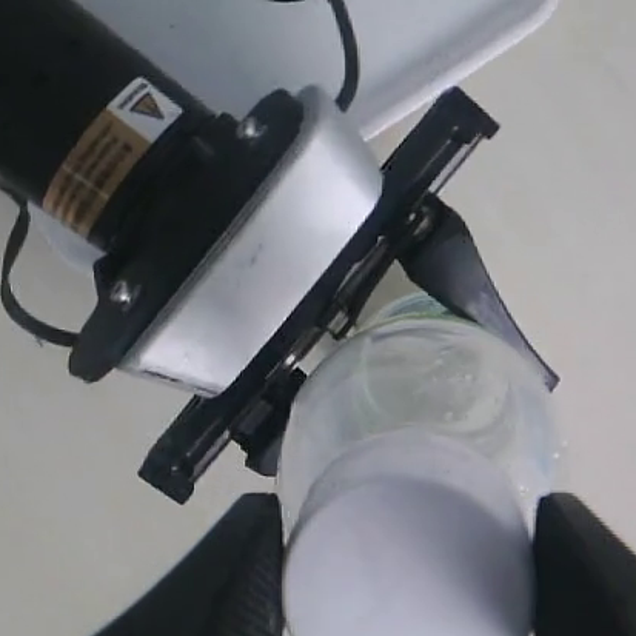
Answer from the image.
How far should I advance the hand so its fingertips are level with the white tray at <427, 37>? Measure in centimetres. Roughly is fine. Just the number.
27
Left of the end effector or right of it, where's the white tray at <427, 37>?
right
